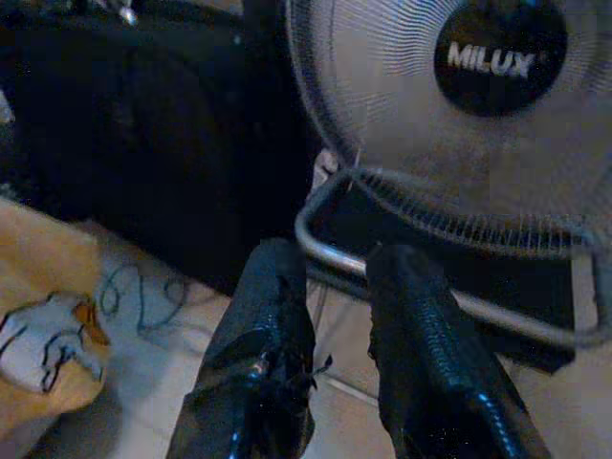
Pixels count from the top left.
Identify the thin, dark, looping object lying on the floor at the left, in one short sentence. It looks like a cable or cord.
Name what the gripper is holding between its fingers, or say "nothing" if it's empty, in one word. Nothing
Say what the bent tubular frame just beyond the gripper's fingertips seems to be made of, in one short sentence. It seems to be made of metal.
What's the straight distance from the fan at pixel [458, 124] over to point [401, 189]? (in centimetres) Just the number. 12.4
